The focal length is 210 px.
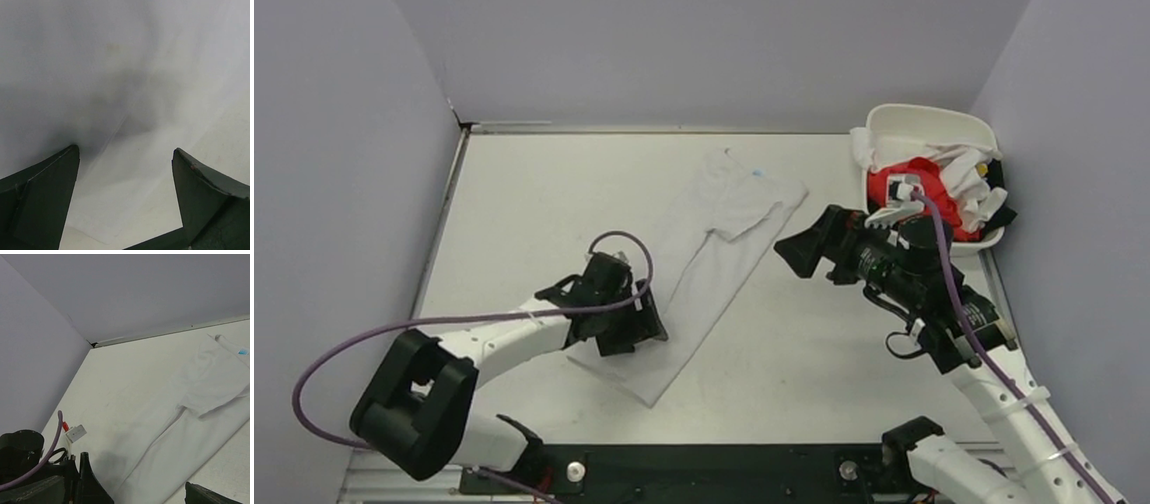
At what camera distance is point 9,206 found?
0.068 m

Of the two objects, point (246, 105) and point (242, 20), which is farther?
point (246, 105)

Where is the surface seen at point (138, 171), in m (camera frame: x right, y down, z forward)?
(0.012, 0.043, 0.193)

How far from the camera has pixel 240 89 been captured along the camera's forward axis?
0.633ft

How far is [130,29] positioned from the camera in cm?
12.4

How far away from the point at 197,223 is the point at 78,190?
0.111m

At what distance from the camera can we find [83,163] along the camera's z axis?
16.2cm

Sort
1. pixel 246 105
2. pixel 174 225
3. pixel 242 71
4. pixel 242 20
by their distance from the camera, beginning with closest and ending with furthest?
pixel 242 20 → pixel 242 71 → pixel 246 105 → pixel 174 225

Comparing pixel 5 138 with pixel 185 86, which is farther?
pixel 185 86

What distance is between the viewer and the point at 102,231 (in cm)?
22.0

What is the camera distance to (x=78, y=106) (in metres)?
0.136

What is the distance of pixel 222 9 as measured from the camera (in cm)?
14.3

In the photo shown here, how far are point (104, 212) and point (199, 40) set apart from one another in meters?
0.173

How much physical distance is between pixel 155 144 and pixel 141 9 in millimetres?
106

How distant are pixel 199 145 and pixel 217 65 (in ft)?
0.272

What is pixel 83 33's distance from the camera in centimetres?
11.5

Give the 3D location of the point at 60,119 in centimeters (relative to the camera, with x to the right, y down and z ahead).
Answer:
(-4.1, -0.4, 13.5)

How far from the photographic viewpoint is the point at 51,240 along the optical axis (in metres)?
0.103

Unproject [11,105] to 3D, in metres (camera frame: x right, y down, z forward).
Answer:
(-0.064, -0.011, 0.119)

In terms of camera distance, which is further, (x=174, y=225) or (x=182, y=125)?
(x=174, y=225)

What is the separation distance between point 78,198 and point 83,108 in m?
0.085

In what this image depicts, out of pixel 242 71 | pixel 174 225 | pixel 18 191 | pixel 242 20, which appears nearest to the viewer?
pixel 18 191

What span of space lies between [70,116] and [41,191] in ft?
0.188
